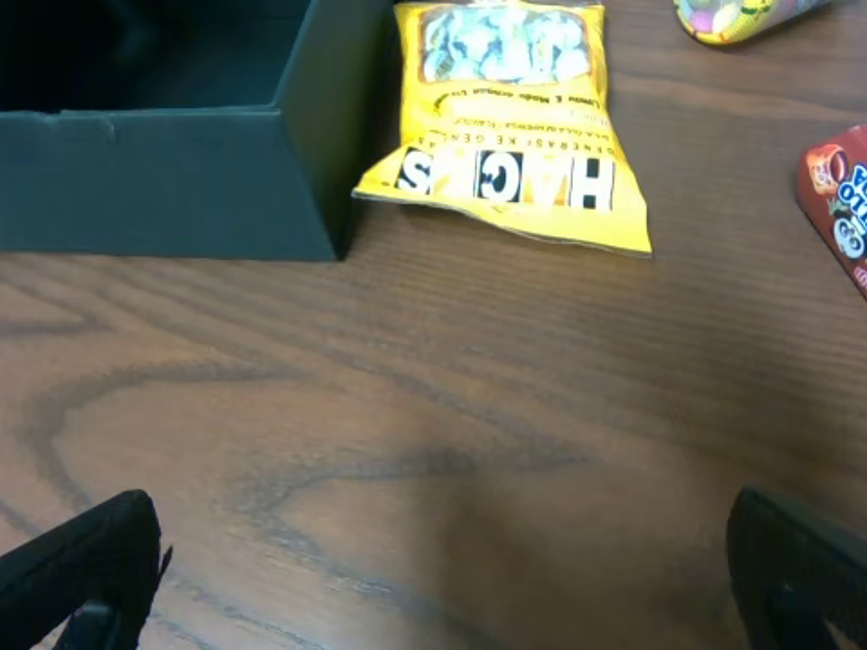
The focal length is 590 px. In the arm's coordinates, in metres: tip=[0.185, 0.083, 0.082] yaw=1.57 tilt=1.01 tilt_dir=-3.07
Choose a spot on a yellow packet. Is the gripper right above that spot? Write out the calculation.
Yellow packet: at (508, 154)
Spot straight below the gripper: (469, 613)
Error right in the image ≈ 0.022 m
Error up in the image ≈ 0.158 m
Image right, in the arm's axes = (cos(yaw), sin(yaw)) = (cos(1.57), sin(1.57)) = (0.001, 1.000)
Image up, in the arm's axes = (-sin(yaw), cos(yaw)) = (-1.000, 0.001)
Move = error right × image right + error up × image up = 0.022 × (0.001, 1.000) + 0.158 × (-1.000, 0.001) = (-0.158, 0.022) m
New position = tip + move = (0.185, 0.083) + (-0.158, 0.022) = (0.027, 0.105) m
Length of the move = √((-0.158)² + 0.022²) = 0.160 m
Lined up (within 0.02 m)? 0.160 ≥ 0.02, so no
